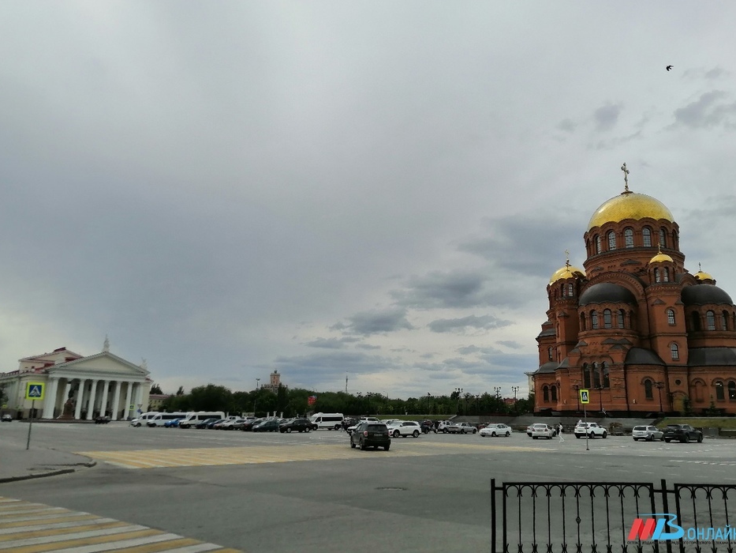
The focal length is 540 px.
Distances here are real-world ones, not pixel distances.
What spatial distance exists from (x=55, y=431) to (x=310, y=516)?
147 feet

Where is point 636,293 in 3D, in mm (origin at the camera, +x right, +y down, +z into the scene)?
(33545, 2124, 66576)

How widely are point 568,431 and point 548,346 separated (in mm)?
20880

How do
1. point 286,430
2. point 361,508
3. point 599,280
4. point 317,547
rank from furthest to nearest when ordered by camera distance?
1. point 599,280
2. point 286,430
3. point 361,508
4. point 317,547

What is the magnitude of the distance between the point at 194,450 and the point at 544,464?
641 inches

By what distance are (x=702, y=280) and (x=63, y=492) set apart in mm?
80923

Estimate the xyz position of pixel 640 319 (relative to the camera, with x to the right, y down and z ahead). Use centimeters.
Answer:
(3375, 532, 6601)

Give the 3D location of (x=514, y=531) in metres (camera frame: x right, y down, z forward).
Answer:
(2.50, 4.34, 9.11)

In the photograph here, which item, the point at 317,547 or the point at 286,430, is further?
the point at 286,430

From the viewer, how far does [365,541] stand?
8054 millimetres

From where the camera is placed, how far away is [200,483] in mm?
14312

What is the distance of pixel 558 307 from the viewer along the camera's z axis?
72.6 m

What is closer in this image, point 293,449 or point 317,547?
point 317,547

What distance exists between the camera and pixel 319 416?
6640 centimetres

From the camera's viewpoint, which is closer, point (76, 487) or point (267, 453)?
point (76, 487)

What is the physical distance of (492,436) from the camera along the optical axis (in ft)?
164

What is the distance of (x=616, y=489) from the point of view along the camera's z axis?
14230mm

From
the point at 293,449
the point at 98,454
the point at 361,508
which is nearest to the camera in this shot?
the point at 361,508

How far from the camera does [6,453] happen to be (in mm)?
21058

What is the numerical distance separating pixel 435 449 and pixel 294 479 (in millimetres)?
15795

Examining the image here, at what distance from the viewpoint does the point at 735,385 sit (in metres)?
58.8

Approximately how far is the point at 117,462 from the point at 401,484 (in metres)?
11.4

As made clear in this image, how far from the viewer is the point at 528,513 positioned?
35.5 feet
